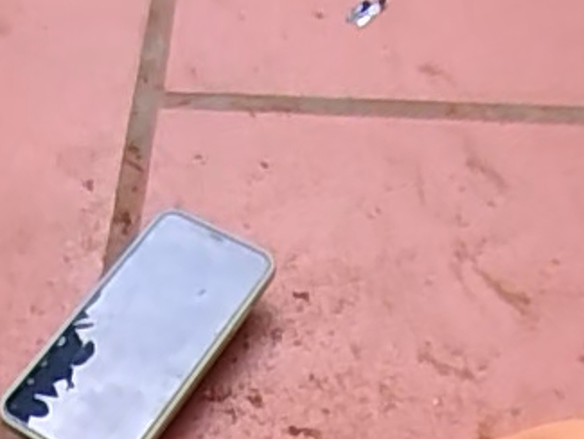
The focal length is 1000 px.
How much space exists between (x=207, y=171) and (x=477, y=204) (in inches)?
6.69

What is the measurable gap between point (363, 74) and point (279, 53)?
0.061 m

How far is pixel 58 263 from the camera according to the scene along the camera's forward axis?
57.8 centimetres

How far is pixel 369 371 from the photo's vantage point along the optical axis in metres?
0.547

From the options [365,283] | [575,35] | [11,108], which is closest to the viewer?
[365,283]

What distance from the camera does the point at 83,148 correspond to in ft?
2.098

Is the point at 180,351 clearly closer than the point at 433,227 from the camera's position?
Yes

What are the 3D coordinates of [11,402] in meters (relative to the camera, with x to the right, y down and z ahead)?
(-0.140, 0.091, 0.491)

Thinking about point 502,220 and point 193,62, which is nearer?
point 502,220

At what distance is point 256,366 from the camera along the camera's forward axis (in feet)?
1.785

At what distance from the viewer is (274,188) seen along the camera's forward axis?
0.631 meters

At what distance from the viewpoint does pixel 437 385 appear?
54.4 centimetres

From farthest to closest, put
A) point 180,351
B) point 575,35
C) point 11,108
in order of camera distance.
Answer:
point 575,35 > point 11,108 > point 180,351

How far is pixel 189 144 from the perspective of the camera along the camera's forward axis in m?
0.646

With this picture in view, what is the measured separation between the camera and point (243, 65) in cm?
69.7

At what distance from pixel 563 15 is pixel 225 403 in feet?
1.408

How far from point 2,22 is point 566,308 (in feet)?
1.375

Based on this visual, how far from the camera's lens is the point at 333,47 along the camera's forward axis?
731mm

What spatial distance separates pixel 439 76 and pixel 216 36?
15.8 cm

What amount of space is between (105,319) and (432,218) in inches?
8.39

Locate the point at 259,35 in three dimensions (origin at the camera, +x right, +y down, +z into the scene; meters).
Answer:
(-0.023, -0.130, 0.715)

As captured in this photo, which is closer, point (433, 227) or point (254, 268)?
point (254, 268)

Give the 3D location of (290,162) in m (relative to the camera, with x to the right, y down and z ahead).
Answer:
(-0.001, -0.036, 0.644)
